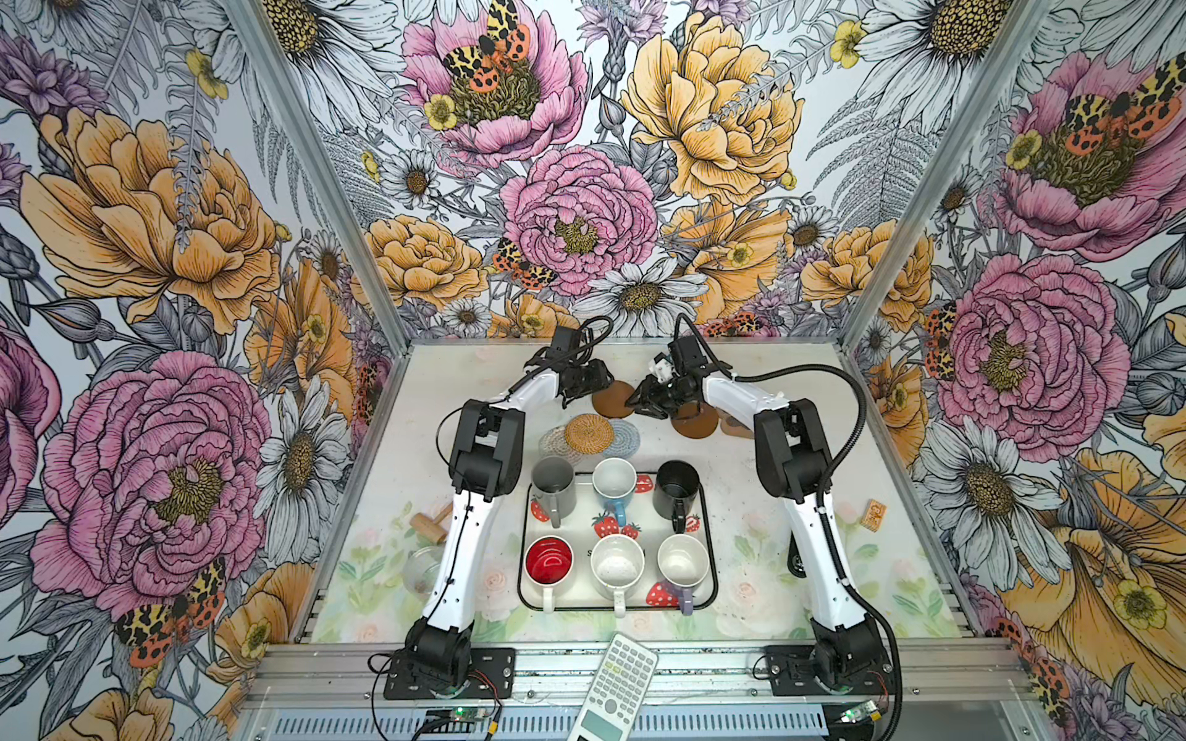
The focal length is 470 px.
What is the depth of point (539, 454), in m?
1.02
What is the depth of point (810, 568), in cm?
68.1
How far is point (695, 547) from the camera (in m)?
0.89
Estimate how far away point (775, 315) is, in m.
1.24
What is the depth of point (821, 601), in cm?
67.5
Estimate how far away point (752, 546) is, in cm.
89.2
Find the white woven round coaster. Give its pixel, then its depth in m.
(551, 443), 1.032 m
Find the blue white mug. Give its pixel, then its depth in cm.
(614, 479), 91.3 cm
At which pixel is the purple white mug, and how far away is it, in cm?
(683, 560), 86.2 cm
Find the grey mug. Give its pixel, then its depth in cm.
(554, 493), 84.9 cm
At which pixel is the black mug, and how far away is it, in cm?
(676, 486), 95.0 cm
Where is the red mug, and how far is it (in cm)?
(548, 560), 84.5 cm
